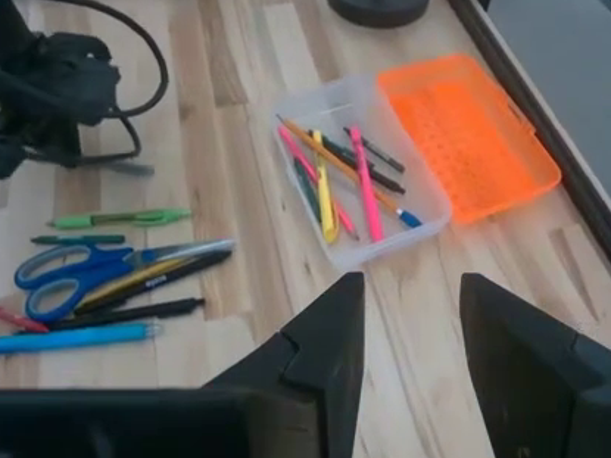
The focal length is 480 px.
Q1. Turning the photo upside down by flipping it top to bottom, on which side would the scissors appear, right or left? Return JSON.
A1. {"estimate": "left"}

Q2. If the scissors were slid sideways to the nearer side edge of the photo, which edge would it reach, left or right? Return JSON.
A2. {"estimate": "left"}

